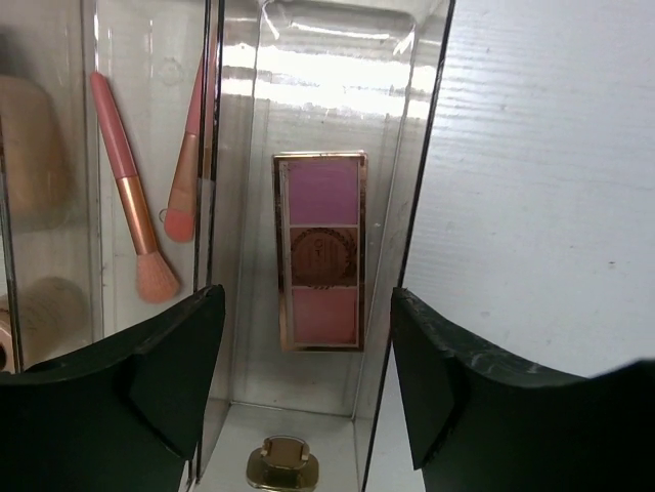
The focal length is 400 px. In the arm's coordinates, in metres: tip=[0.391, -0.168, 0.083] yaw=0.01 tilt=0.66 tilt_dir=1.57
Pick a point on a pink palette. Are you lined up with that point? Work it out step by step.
Pink palette: at (320, 251)
Where the gripper would land if lowered vertically: (310, 255)
Error right in the image ≈ 0.005 m
Error up in the image ≈ 0.002 m
Image right, in the arm's axes = (cos(yaw), sin(yaw)) = (cos(0.01), sin(0.01)) = (1.000, 0.010)
Image up, in the arm's axes = (-sin(yaw), cos(yaw)) = (-0.010, 1.000)
Move = error right * image right + error up * image up = 0.005 * (1.000, 0.010) + 0.002 * (-0.010, 1.000) = (0.005, 0.002) m
Target = tip + move = (0.391, -0.168) + (0.005, 0.002) = (0.396, -0.166) m
Length of the move = sqrt(0.005^2 + 0.002^2) = 0.005 m
Lined up (within 0.02 m)? 0.005 < 0.02, so yes
